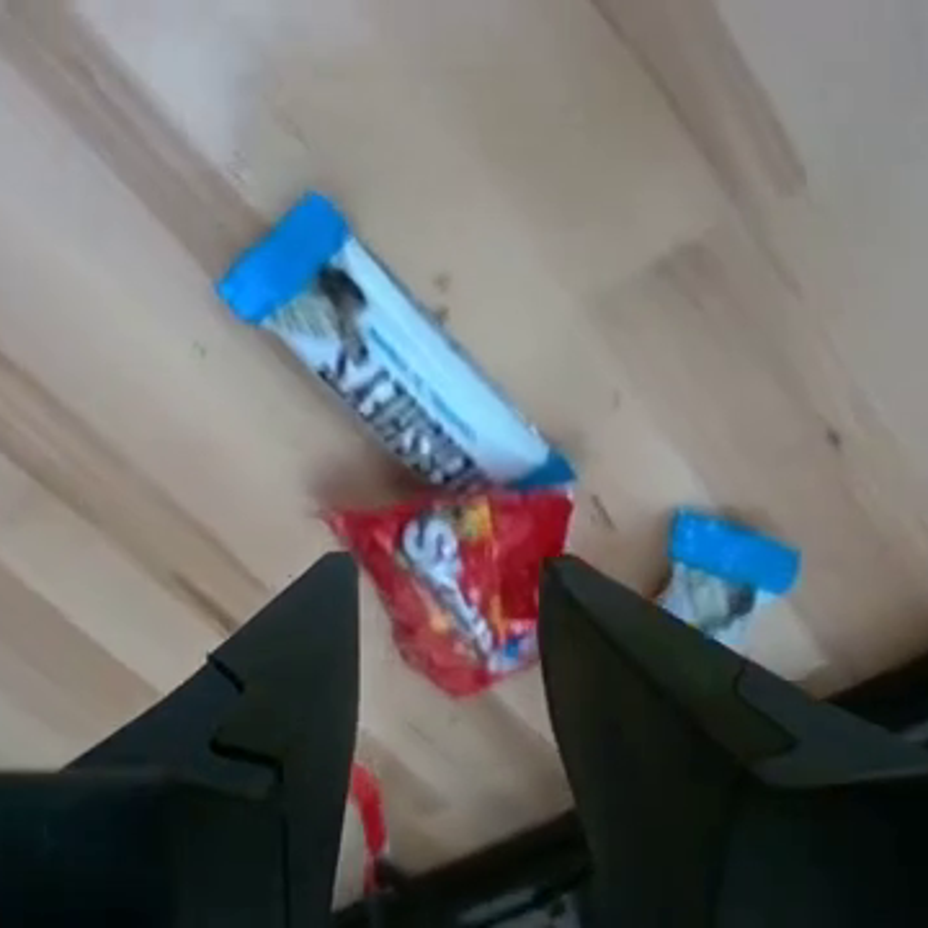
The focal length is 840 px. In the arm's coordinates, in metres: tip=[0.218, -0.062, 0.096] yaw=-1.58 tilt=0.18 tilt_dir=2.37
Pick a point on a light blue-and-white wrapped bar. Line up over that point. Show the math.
Light blue-and-white wrapped bar: at (393, 375)
Where the gripper would land: (490, 331)
Error right in the picture ≈ -0.022 m
Error up in the picture ≈ -0.008 m
Picture right, in the arm's axes = (cos(yaw), sin(yaw)) = (cos(-1.58), sin(-1.58)) = (-0.009, -1.000)
Picture up, in the arm's axes = (-sin(yaw), cos(yaw)) = (1.000, -0.009)
Move = error right · picture right + error up · picture up = -0.022 · (-0.009, -1.000) + (-0.008) · (1.000, -0.009) = (-0.008, 0.022) m
New position = tip + move = (0.218, -0.062) + (-0.008, 0.022) = (0.210, -0.040) m
Length of the move = √((-0.008)² + 0.022²) = 0.023 m
Already lined up (within 0.02 m)? 0.023 ≥ 0.02, so no
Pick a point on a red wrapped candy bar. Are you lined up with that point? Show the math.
Red wrapped candy bar: at (457, 591)
Where the gripper would land: (490, 331)
Error right in the picture ≈ -0.004 m
Error up in the picture ≈ -0.063 m
Picture right, in the arm's axes = (cos(yaw), sin(yaw)) = (cos(-1.58), sin(-1.58)) = (-0.009, -1.000)
Picture up, in the arm's axes = (-sin(yaw), cos(yaw)) = (1.000, -0.009)
Move = error right · picture right + error up · picture up = -0.004 · (-0.009, -1.000) + (-0.063) · (1.000, -0.009) = (-0.063, 0.005) m
New position = tip + move = (0.218, -0.062) + (-0.063, 0.005) = (0.155, -0.057) m
Length of the move = √((-0.063)² + 0.005²) = 0.063 m
Lined up (within 0.02 m)? 0.063 ≥ 0.02, so no
